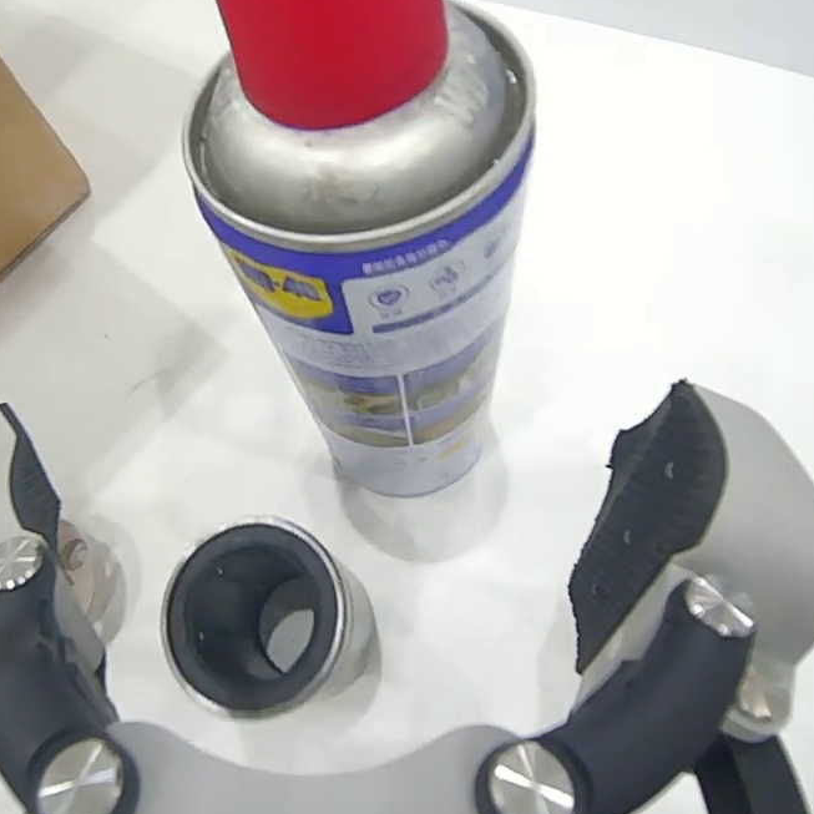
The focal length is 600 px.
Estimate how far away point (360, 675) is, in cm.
20.4
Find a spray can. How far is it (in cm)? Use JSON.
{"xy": [357, 148], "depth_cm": 9.6}
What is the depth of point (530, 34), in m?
0.33
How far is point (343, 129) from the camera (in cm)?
9.6
